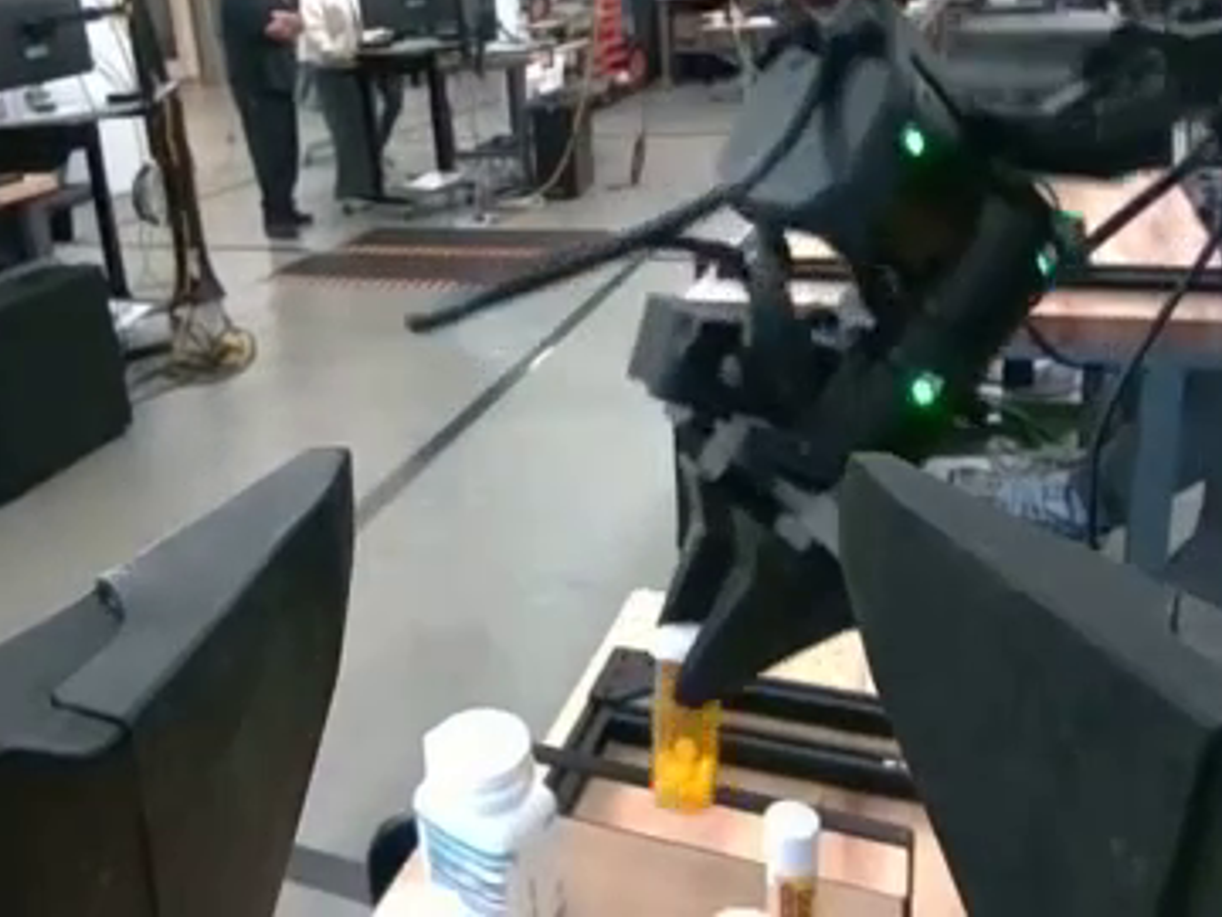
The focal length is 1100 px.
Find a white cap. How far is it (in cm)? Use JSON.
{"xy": [789, 820], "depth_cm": 38.5}
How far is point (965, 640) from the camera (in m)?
0.083
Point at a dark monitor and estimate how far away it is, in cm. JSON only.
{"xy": [11, 5], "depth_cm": 369.2}
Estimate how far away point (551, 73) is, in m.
6.094
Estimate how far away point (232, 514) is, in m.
0.086
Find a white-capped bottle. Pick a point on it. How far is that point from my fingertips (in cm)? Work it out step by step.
Where the fingertips would meet: at (621, 506), depth ~ 11.0 cm
White-capped bottle: at (487, 810), depth ~ 40.6 cm
Forward = object depth - fingertip depth = 40.6 - 11.0 = 29.6 cm
Right of the fingertips ~ -2.2 cm
Down from the fingertips ~ 16.4 cm
Distance = sqrt(forward**2 + right**2 + down**2) = sqrt(29.6**2 + (-2.2)**2 + 16.4**2) = 33.9 cm
